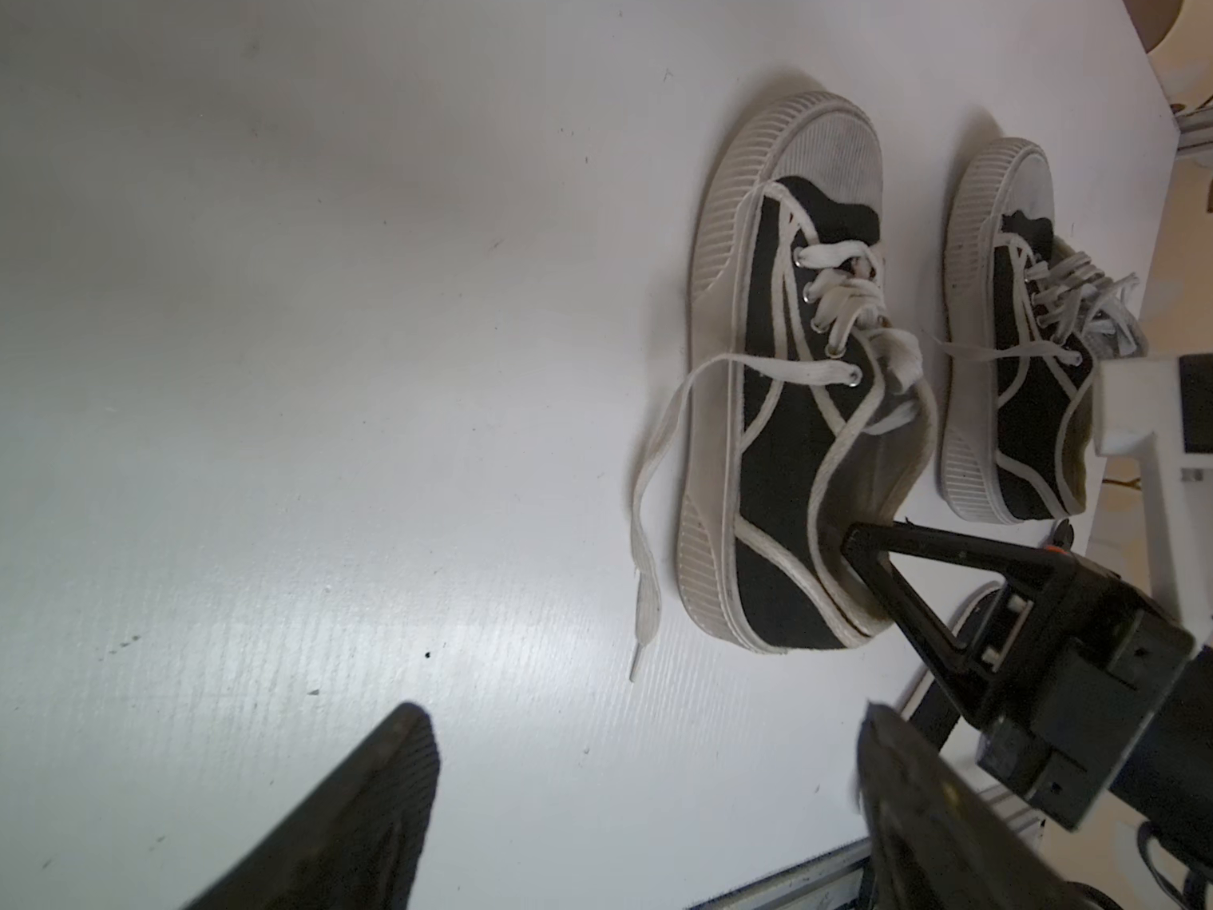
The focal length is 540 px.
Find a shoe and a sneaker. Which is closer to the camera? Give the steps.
Shoe: pixel (1040, 315), depth ≈ 34.8 cm
Sneaker: pixel (810, 399), depth ≈ 21.3 cm
Comparison: 21.3 < 34.8
Answer: sneaker
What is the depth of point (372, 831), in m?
0.075
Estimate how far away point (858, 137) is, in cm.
24.5
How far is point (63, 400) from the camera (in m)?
0.142
